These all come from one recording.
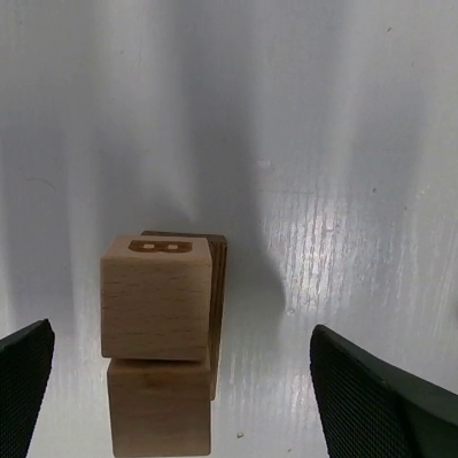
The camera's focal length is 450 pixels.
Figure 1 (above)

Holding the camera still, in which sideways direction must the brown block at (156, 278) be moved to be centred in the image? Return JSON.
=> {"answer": "right"}
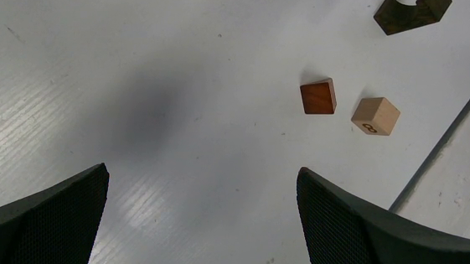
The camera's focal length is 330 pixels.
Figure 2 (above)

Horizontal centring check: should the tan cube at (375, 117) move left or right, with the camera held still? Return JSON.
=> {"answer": "left"}
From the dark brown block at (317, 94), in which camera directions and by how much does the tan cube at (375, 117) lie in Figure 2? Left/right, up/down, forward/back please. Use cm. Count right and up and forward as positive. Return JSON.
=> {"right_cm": 6.6, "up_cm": -2.0, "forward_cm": 2.1}
